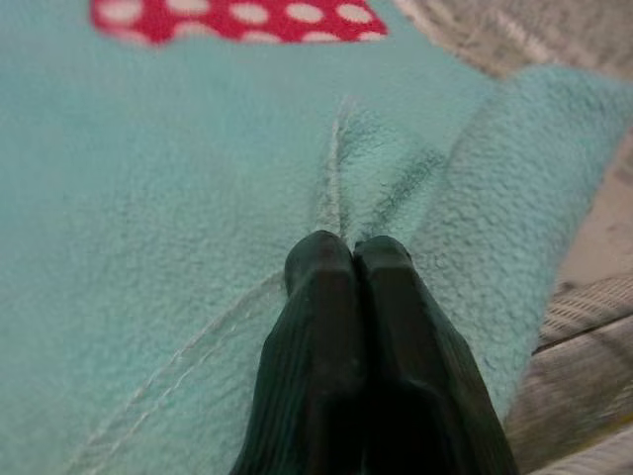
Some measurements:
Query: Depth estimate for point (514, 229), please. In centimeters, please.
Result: 9.4 centimeters
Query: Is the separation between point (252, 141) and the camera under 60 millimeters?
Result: no
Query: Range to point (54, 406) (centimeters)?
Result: 7.4 centimeters
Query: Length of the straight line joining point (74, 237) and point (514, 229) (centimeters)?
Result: 10.2 centimeters
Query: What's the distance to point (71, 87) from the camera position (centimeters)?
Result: 11.7 centimeters
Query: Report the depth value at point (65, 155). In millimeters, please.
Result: 102 millimeters
